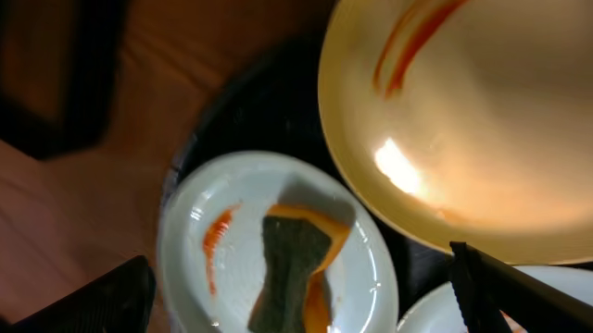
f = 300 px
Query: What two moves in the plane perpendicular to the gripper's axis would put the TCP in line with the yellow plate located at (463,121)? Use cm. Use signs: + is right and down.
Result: [9.1, -2.6]
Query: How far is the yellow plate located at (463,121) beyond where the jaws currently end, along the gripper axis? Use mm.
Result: 85
